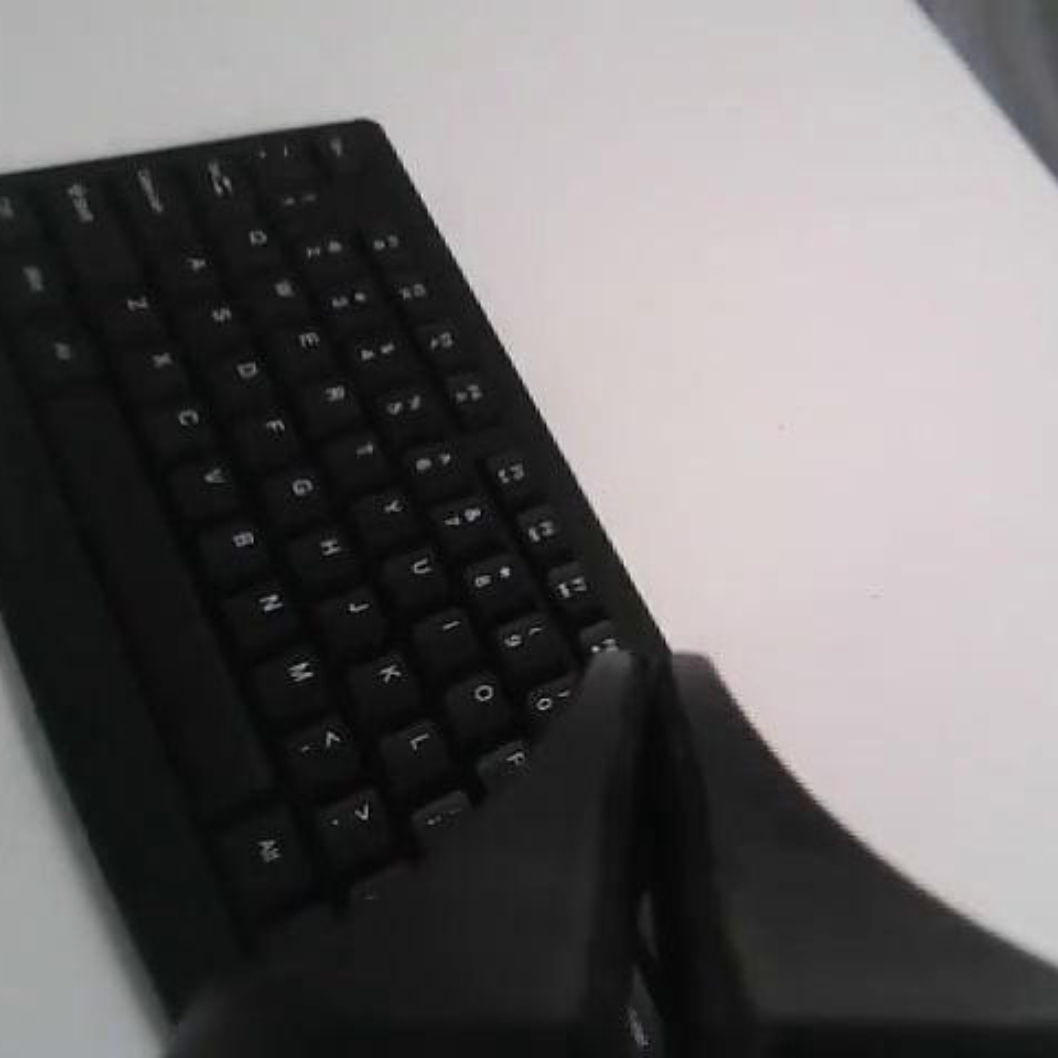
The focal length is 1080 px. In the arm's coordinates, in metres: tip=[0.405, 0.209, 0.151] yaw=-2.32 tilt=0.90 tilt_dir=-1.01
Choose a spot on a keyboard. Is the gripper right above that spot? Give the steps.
Keyboard: pixel (221, 441)
Going straight down, the gripper lands at: (404, 951)
Error right in the picture ≈ -0.065 m
Error up in the picture ≈ 0.121 m
Picture right, in the arm's axes = (cos(yaw), sin(yaw)) = (cos(-2.32), sin(-2.32)) = (-0.681, -0.732)
Picture up, in the arm's axes = (-sin(yaw), cos(yaw)) = (0.732, -0.681)
Move = error right × picture right + error up × picture up = -0.065 × (-0.681, -0.732) + 0.121 × (0.732, -0.681) = (0.133, -0.035) m
Goal = tip + move = (0.405, 0.209) + (0.133, -0.035) = (0.538, 0.174) m
Distance to move = √(0.133² + (-0.035)²) = 0.138 m
Lined up (within 0.02 m)? 0.138 ≥ 0.02, so no
